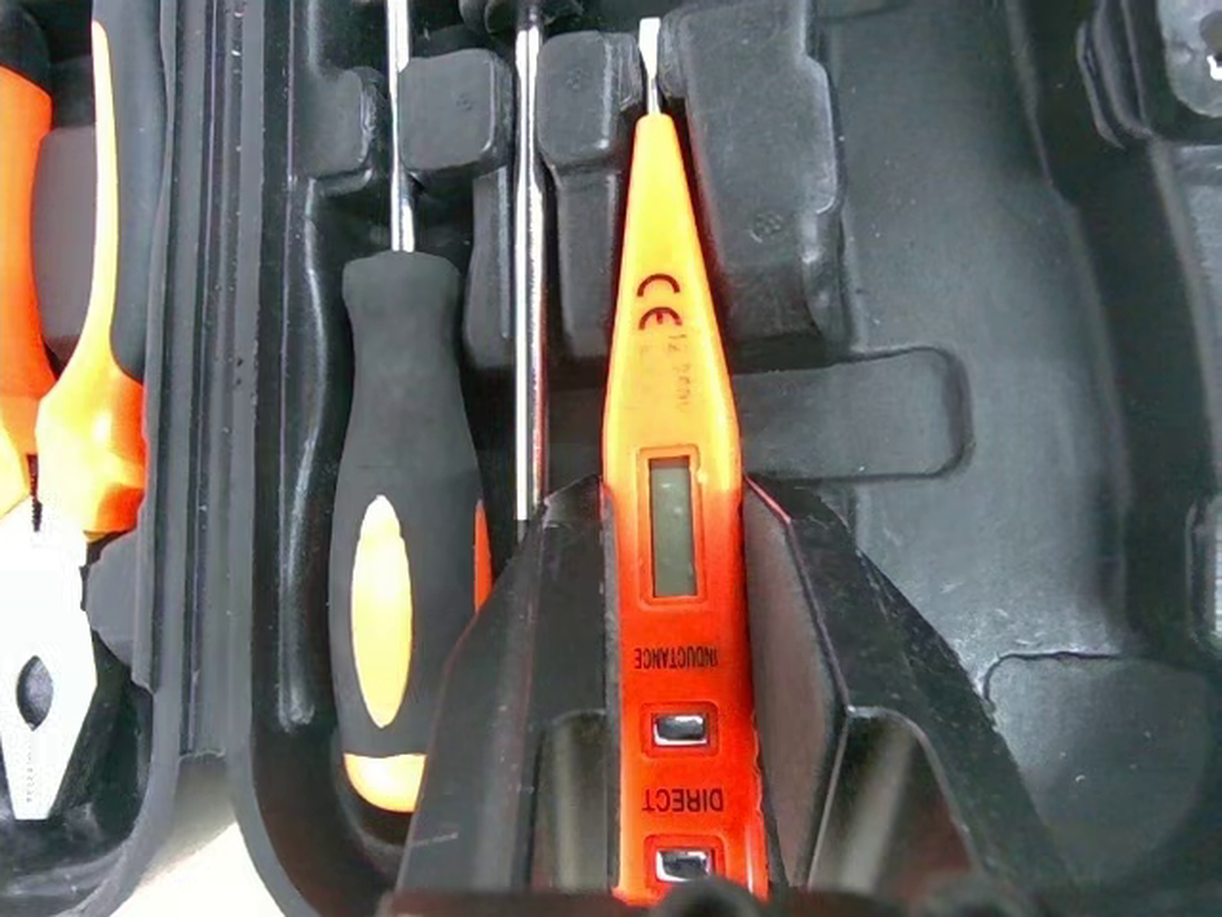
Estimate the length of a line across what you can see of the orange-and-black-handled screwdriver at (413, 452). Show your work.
True size ≈ 2.0 cm
Endpoints: (341, 449), (477, 455)
Size in pixels = √((477 − 341)² + (455 − 449)²) = 136 px
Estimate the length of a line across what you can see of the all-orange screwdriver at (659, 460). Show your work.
True size ≈ 1.7 cm
Endpoints: (605, 462), (740, 458)
Size in pixels = √((740 − 605)² + (462 − 458)²) = 135 px
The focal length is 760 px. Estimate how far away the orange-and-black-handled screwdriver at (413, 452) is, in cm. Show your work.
Distance from the camera = focal length × true size ÷ size in pixels = 760 × 2.0 ÷ 136 = 11.2 cm
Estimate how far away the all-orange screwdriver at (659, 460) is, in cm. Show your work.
Distance from the camera = focal length × true size ÷ size in pixels = 760 × 1.7 ÷ 135 = 9.6 cm
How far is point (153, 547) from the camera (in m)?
0.111
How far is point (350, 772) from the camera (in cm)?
10.6
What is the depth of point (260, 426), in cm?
10.9
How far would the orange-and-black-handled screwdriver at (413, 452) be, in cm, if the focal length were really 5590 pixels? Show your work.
Distance from the camera = focal length × true size ÷ size in pixels = 5590 × 2.0 ÷ 136 = 82.2 cm
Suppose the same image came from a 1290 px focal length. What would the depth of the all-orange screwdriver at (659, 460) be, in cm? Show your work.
Distance from the camera = focal length × true size ÷ size in pixels = 1290 × 1.7 ÷ 135 = 16.2 cm
